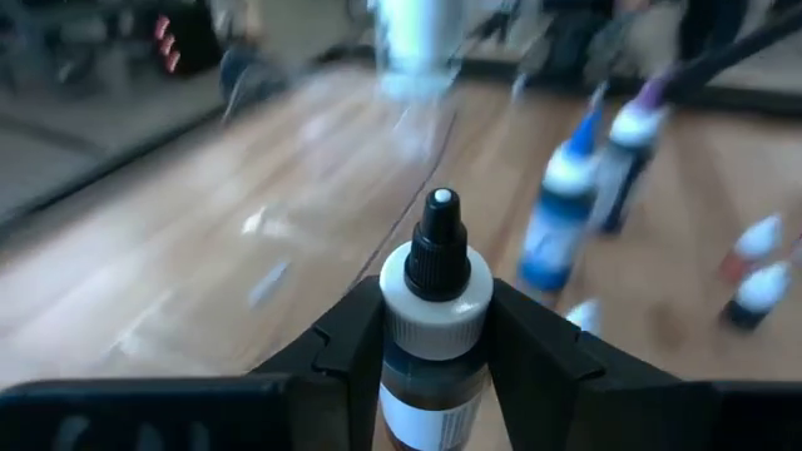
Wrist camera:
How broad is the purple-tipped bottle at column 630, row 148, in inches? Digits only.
1.3
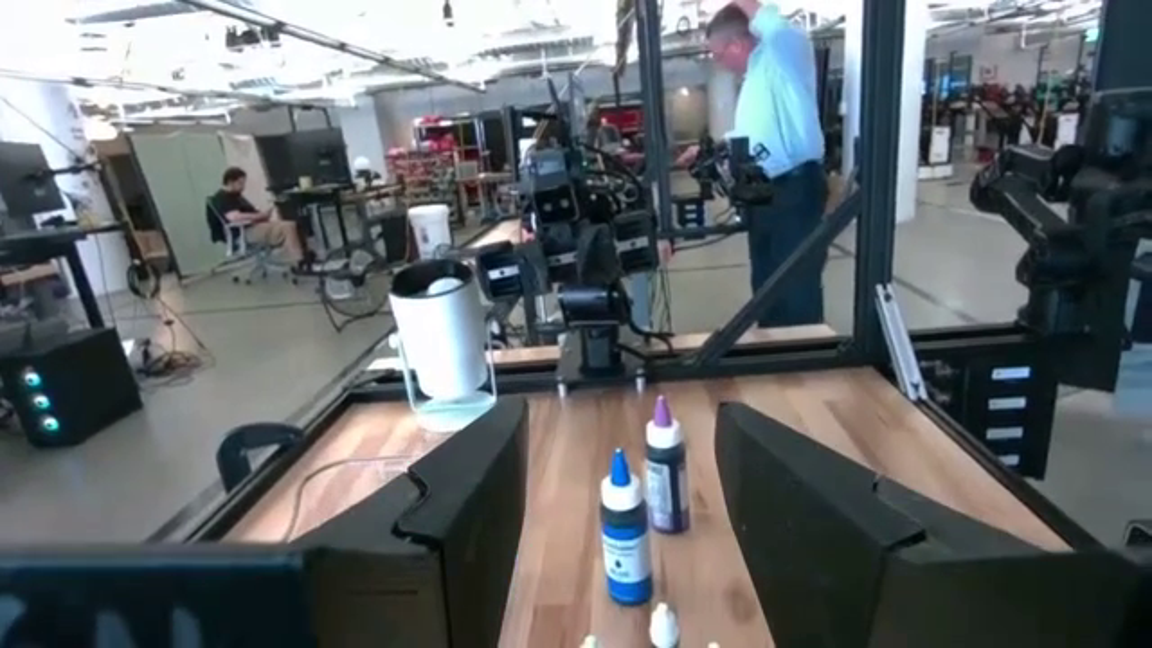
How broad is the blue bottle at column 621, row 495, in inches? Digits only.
1.3
